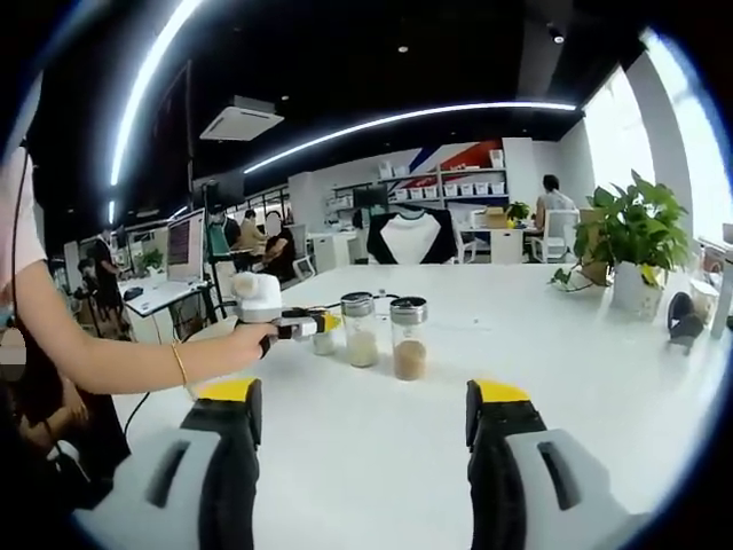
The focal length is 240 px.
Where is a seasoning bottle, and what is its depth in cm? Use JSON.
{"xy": [408, 312], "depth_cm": 32.2}
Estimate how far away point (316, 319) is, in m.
0.39
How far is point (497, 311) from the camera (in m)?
0.52
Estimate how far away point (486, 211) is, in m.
2.60
